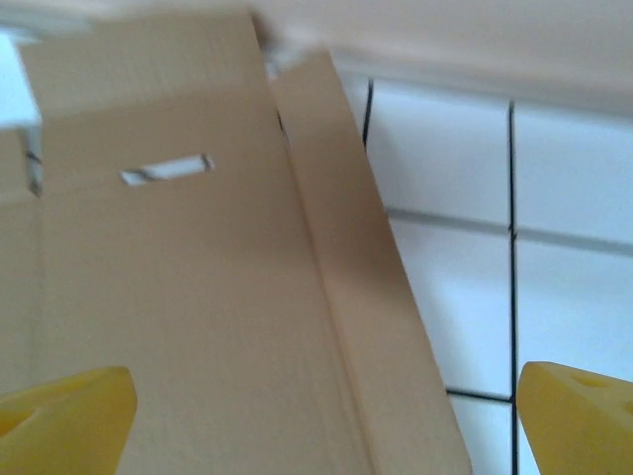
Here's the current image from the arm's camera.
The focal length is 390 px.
How far away from the viewer does pixel (511, 344) sit? Use mm.
222 mm.
is the counter at (445, 158) further away than 100 mm from cam
Yes or no?
Yes.
Am I right that pixel (125, 74) is closer to the camera than pixel (512, 357), or not? Yes or no?
No.
How far from the camera would you say the paper box at (178, 297) is? Use mm.
225 mm.
Work out how far pixel (498, 18) is from the camera's viewpoint. Use mm.
258 mm.
How far apart, point to point, are the paper box at (178, 297) and pixel (512, 357)? Use mm.
194 mm.
